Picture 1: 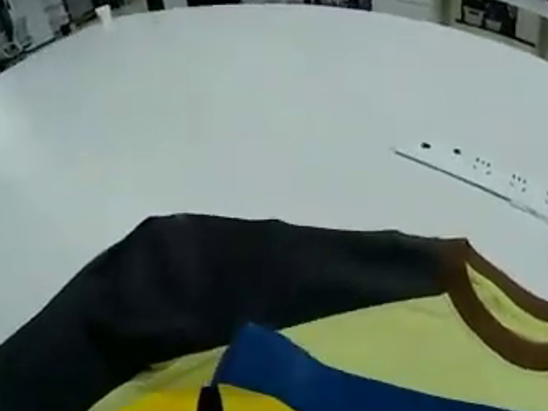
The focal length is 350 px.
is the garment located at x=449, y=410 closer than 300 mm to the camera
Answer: Yes.
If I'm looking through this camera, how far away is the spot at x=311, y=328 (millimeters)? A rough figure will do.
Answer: About 193 mm.
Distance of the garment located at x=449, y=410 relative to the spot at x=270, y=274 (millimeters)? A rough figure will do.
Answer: About 142 mm.
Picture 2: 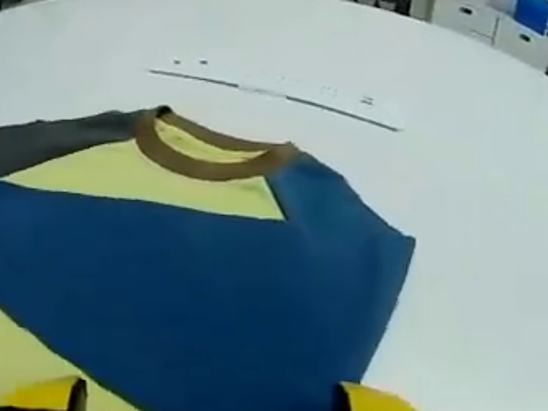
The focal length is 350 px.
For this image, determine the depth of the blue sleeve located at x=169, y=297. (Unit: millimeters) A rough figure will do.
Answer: About 165 mm.
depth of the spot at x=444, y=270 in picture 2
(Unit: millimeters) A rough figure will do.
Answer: About 204 mm.
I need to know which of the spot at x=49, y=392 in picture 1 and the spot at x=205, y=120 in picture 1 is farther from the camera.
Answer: The spot at x=205, y=120 in picture 1.
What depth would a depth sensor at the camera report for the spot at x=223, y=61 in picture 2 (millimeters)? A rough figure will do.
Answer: About 399 mm.
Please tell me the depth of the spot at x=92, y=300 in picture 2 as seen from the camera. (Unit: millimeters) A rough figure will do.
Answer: About 157 mm.
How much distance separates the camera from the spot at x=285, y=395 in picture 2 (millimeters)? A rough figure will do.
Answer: About 136 mm.
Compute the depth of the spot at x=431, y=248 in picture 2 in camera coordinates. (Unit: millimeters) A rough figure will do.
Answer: About 217 mm.
